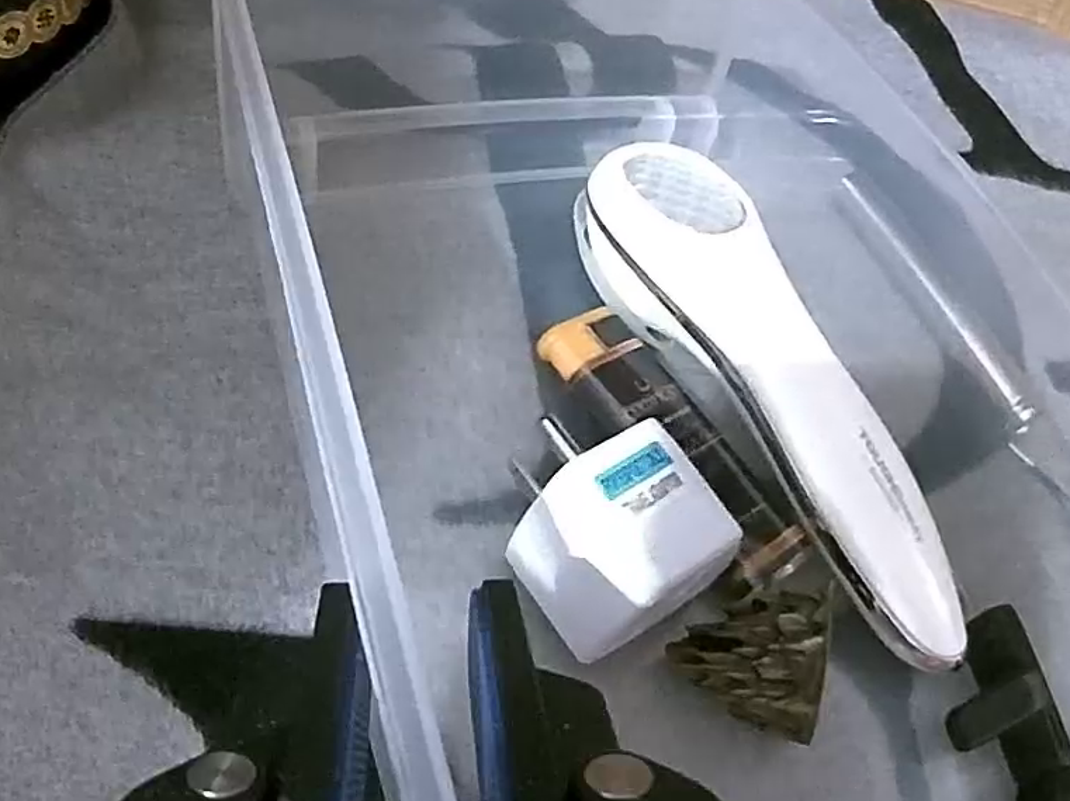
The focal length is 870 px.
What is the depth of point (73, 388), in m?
0.200
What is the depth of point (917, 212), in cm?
18.8
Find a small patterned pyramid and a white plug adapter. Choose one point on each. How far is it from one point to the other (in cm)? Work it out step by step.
Small patterned pyramid: pixel (762, 666), depth ≈ 15.2 cm
White plug adapter: pixel (622, 540), depth ≈ 14.3 cm
Offset in the image plane ≈ 4.2 cm
Depth offset = 15.2 − 14.3 = 0.9 cm
Total distance = √(offset in the image plane² + depth offset²) = √(4.2² + 0.9²) = 4.3 cm
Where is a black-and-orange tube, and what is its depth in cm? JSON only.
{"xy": [608, 385], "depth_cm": 19.4}
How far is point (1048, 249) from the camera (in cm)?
27.5
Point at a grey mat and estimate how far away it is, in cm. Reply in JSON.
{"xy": [87, 385], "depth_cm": 20.1}
